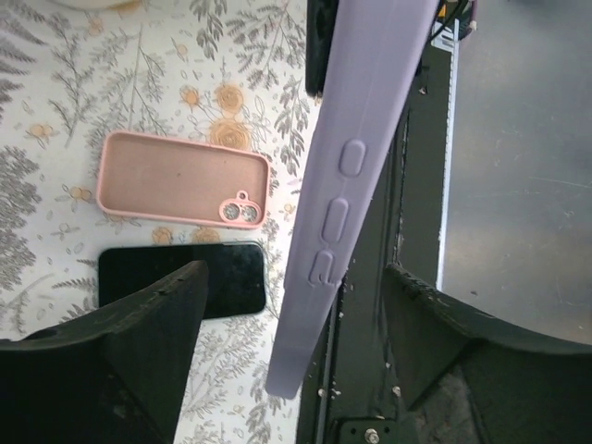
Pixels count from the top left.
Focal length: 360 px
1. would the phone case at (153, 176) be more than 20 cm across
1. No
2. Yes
1. No
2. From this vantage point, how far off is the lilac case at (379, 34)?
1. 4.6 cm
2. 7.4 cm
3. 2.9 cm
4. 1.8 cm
1. 4.6 cm
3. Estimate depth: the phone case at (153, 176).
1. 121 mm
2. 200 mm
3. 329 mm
3. 329 mm
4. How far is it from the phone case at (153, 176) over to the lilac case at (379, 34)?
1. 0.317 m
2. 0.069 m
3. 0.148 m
1. 0.317 m
